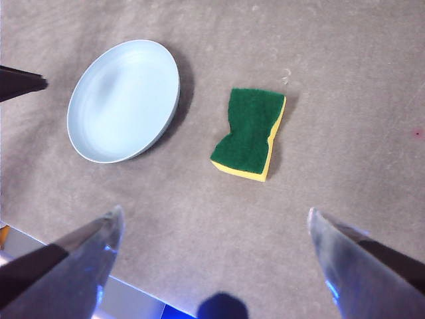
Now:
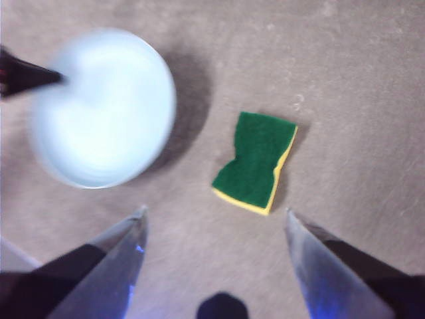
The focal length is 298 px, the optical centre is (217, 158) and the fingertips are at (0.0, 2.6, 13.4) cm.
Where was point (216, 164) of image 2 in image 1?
[214, 141]
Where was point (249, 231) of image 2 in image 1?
[249, 198]
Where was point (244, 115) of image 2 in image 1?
[236, 92]
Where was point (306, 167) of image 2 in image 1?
[297, 134]
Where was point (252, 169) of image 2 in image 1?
[247, 139]
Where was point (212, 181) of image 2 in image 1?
[211, 156]
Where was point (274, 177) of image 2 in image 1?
[268, 145]
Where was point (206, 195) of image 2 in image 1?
[206, 169]
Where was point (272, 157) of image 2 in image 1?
[264, 126]
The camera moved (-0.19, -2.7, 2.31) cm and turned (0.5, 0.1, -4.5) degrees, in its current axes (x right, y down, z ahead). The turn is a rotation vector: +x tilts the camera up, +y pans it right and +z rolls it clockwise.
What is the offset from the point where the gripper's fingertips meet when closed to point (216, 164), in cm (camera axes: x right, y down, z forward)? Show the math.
In image 1: (214, 141)
Lens distortion: small
Corrected for the turn = (214, 141) rotated by (-0.5, -0.1, 4.5) degrees = (215, 143)
Disparity in y = 143 − 164 = -21 px
Pixels from centre = 143 − 158 = -15 px
Depth = (focal length × move down − pixels from centre × move ahead) ÷ disparity = (298 × (-2.7) − (-15) × 2.31) ÷ (-21) = (-804.6 − (-34.65)) ÷ (-21) = -769.95 ÷ (-21) = 36.7 cm
Right of the camera = (x − centre x) × depth ÷ focal length = (216 − 217) × 36.7 ÷ 298 = -0.1 cm
Down from the camera = (y − centre y) × depth ÷ focal length = (164 − 158) × 36.7 ÷ 298 = 0.7 cm
Offset = (right, down, depth) − fingertips = (-0.1, 0.7, 36.7) − (0.0, 2.6, 13.4) = (-0.1, -1.9, 23.3) cm
Would the fingertips close on that exact spot? no
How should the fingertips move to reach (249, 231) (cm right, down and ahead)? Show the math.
In image 1: (249, 198)
Lens distortion: small
Corrected for the turn = (249, 198) rotated by (-0.5, -0.1, 4.5) degrees = (245, 203)
Disparity in y = 203 − 231 = -28 px
Pixels from centre = 203 − 158 = 45 px
Depth = (focal length × move down − pixels from centre × move ahead) ÷ disparity = (298 × (-2.7) − 45 × 2.31) ÷ (-28) = (-804.6 − 103.95) ÷ (-28) = -908.55 ÷ (-28) = 32.4 cm
Right of the camera = (x − centre x) × depth ÷ focal length = (249 − 217) × 32.4 ÷ 298 = 3.5 cm
Down from the camera = (y − centre y) × depth ÷ focal length = (231 − 158) × 32.4 ÷ 298 = 7.9 cm
Offset = (right, down, depth) − fingertips = (3.5, 7.9, 32.4) − (0.0, 2.6, 13.4) = (3.5, 5.3, 19.0) cm
Would the fingertips close on that exact spot? no
